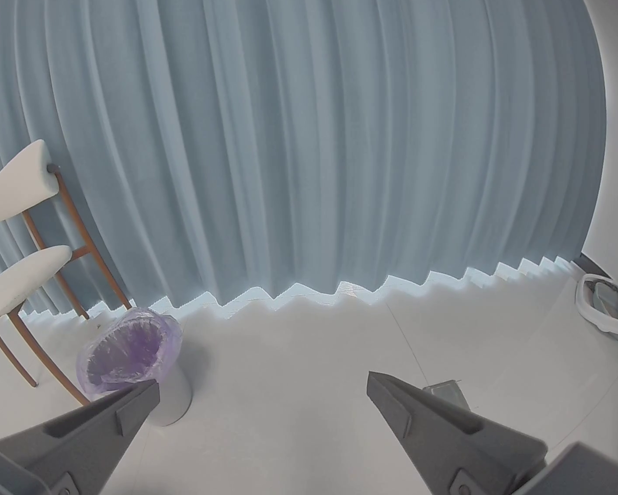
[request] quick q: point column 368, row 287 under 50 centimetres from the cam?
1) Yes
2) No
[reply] 2) No
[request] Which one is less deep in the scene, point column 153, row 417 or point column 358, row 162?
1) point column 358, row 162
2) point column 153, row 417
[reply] 2) point column 153, row 417
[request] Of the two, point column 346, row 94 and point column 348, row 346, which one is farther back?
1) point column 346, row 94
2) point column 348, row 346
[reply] 2) point column 348, row 346
